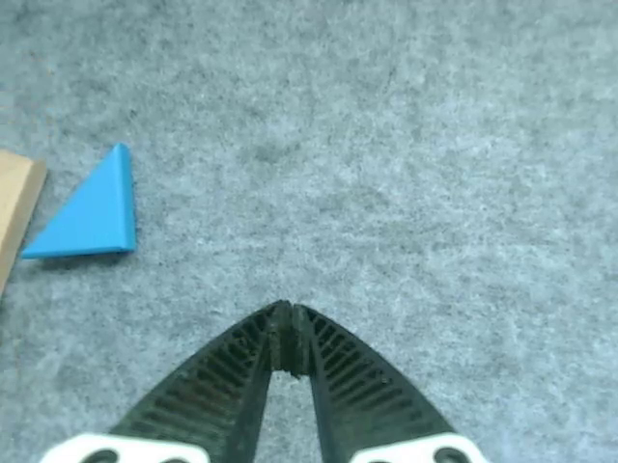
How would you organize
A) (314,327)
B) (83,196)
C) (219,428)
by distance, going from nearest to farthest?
(219,428) < (314,327) < (83,196)

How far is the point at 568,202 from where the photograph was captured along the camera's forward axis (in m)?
0.147

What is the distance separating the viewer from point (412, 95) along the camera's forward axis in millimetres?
150

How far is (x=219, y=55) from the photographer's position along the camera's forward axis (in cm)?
15.1

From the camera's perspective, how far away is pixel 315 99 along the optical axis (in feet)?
0.490

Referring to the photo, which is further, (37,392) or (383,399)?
(37,392)

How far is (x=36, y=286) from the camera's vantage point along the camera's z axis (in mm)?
144

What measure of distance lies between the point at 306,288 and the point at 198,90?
77mm

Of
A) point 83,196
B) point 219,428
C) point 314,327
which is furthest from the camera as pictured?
point 83,196

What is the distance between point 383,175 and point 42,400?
0.440ft

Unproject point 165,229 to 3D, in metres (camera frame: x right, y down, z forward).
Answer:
(-0.052, -0.001, 0.146)

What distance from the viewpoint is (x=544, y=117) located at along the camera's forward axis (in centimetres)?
14.9

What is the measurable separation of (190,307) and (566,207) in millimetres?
129

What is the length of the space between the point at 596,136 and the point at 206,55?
136 millimetres

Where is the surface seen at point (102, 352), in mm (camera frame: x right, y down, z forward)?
(-71, 39, 142)

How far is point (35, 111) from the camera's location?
149 millimetres

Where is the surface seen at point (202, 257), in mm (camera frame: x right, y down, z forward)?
(-39, 8, 145)

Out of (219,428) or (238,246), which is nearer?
(219,428)

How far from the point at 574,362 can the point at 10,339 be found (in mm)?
184

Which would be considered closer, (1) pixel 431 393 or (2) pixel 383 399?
(2) pixel 383 399

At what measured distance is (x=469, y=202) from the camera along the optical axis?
5.79 inches

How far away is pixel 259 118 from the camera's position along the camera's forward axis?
14.9cm
